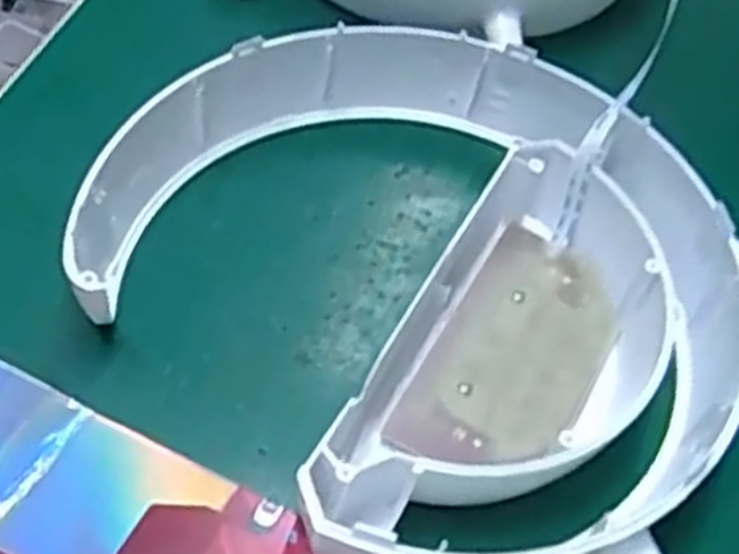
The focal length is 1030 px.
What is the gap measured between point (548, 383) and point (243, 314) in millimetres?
82

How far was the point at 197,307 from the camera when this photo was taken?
0.273 meters

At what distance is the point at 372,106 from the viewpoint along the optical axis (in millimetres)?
319

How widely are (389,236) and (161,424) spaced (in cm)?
8.8

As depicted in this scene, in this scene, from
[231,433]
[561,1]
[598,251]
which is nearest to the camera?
[231,433]

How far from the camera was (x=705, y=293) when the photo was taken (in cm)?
27.8

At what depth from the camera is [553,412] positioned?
0.832ft

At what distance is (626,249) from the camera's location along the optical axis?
0.903ft

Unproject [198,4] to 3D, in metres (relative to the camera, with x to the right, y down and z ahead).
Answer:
(-0.056, -0.089, 0.345)

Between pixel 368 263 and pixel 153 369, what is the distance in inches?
2.71

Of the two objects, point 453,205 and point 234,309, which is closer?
point 234,309

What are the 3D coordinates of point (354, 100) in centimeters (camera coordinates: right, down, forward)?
(-0.5, -5.3, 31.7)

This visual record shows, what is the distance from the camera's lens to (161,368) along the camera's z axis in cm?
26.0

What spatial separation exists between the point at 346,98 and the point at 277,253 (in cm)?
5.7

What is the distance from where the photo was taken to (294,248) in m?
0.292

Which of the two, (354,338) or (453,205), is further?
(453,205)

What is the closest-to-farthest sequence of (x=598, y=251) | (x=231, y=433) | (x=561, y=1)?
(x=231, y=433), (x=598, y=251), (x=561, y=1)

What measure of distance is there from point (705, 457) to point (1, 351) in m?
0.171

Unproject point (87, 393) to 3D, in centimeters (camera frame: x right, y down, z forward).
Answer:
(-7.0, 2.9, 25.3)

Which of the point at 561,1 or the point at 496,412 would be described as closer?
the point at 496,412

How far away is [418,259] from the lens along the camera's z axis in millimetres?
293

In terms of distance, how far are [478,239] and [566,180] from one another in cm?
2.9

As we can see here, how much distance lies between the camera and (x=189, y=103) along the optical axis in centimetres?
28.7
